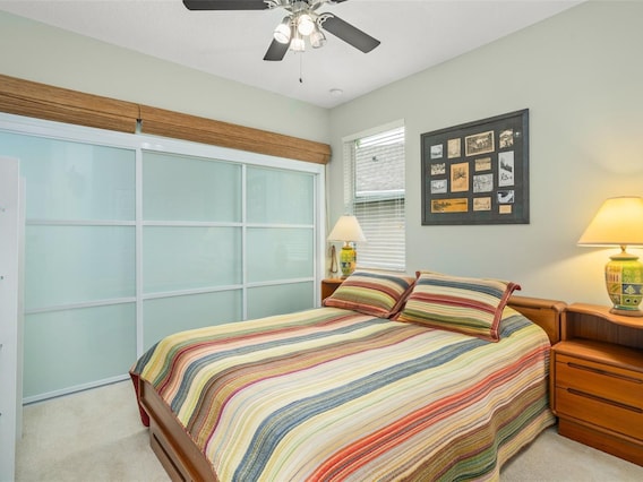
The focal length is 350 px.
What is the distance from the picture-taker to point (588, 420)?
75.3 inches

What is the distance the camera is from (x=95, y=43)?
2903mm

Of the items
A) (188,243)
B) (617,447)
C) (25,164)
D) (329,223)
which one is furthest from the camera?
(329,223)

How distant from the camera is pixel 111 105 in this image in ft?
9.61

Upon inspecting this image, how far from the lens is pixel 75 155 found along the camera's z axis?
2.87m

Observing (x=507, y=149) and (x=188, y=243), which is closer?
(x=507, y=149)

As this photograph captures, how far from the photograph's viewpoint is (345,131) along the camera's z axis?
4.17 metres

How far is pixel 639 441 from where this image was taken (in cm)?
173

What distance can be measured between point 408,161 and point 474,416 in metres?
2.58

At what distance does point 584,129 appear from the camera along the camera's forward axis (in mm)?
2343

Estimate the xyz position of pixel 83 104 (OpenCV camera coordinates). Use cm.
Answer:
(-185, -106, 281)

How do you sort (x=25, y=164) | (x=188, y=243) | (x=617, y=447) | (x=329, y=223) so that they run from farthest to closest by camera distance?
(x=329, y=223) > (x=188, y=243) > (x=25, y=164) > (x=617, y=447)

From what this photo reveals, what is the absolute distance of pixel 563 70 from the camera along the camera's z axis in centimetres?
243

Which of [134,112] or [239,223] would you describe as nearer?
[134,112]

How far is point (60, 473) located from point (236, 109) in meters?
3.16

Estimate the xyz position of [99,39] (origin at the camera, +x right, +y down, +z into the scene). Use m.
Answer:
(-1.78, -1.63, 2.90)

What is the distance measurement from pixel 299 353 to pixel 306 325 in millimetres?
595

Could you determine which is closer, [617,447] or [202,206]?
[617,447]

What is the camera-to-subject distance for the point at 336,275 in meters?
4.37

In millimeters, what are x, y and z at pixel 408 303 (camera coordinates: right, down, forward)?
(629, 453, 2512)

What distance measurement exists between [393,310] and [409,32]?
7.06 feet

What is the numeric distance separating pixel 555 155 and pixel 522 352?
1.47m

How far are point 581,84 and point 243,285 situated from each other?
3340mm
